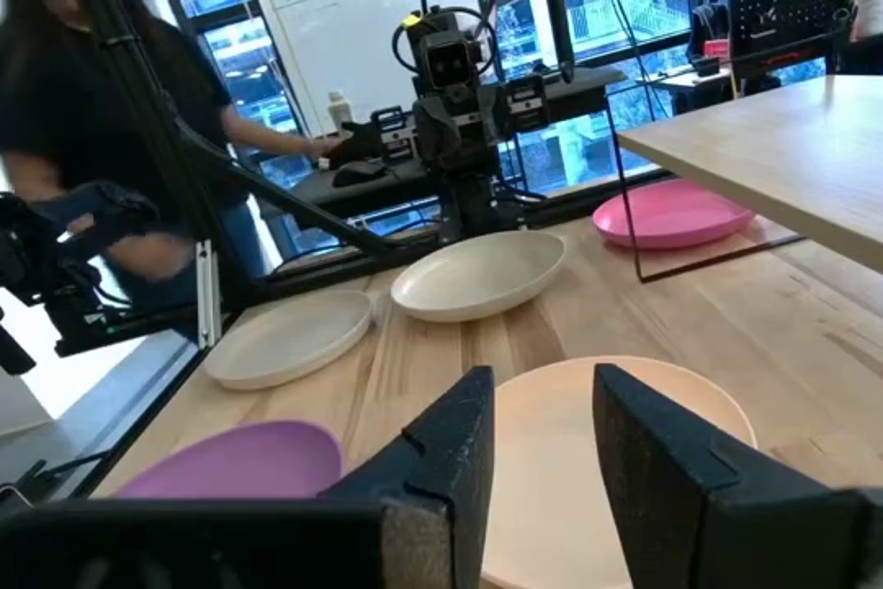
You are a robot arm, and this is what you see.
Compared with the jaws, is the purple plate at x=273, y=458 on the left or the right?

left

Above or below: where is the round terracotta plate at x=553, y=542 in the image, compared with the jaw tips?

Below

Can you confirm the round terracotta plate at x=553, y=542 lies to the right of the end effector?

Yes

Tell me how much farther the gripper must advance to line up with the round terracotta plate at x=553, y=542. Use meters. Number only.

0.121

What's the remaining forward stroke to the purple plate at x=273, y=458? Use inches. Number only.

9.4

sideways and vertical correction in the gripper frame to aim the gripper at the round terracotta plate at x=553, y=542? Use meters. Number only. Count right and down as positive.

0.019, 0.165

